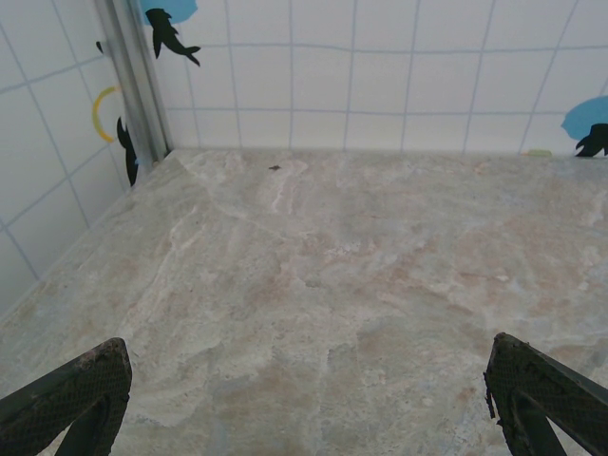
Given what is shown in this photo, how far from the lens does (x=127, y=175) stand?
49.3 cm

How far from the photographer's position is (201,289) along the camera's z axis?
0.915ft

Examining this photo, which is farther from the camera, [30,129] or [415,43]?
[415,43]

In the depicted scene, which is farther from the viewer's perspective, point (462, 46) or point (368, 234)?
point (462, 46)

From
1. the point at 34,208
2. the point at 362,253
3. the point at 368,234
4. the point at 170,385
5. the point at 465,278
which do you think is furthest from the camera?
the point at 34,208

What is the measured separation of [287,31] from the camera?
431mm

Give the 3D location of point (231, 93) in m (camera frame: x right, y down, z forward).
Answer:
(-0.093, -0.177, 0.483)

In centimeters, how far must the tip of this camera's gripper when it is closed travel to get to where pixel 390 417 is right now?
12.9

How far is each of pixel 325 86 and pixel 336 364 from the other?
0.352 m

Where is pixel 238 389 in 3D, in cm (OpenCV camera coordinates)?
(-3.7, 9.2, 21.2)

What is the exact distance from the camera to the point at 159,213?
14.49 inches

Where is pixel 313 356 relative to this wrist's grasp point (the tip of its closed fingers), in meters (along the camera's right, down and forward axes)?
(0.005, 0.045, 0.133)

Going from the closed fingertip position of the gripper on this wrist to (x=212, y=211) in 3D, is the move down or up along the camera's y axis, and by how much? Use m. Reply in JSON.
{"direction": "up", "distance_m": 0.051}

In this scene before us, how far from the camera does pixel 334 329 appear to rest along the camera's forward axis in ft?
0.801

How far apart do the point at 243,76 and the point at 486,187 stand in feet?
1.036

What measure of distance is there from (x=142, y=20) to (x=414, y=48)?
32.5 cm

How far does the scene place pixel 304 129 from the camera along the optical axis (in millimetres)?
499

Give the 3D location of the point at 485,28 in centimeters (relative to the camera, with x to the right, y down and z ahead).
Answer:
(20.0, -22.0, 40.2)

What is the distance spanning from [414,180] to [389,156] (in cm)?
6.2

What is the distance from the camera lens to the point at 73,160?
0.394 meters

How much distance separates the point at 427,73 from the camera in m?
0.437

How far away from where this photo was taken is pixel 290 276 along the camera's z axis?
28.6cm

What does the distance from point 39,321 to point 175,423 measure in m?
0.138

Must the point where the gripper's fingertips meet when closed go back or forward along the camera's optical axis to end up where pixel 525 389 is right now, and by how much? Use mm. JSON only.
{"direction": "back", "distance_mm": 17}

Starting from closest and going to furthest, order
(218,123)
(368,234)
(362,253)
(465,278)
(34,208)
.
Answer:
(465,278) → (362,253) → (368,234) → (34,208) → (218,123)

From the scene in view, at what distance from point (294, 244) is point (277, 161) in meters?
0.164

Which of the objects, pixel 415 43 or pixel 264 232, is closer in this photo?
pixel 264 232
